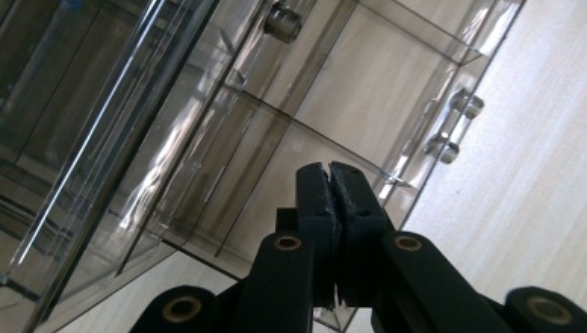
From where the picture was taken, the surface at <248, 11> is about 9.7 centimetres away.
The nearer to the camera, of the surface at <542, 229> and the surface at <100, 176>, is the surface at <100, 176>.
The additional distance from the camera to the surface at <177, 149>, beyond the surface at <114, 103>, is 3.1 centimetres.
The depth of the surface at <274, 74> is 17.0 centimetres.
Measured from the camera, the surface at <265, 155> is 17.0 centimetres away.
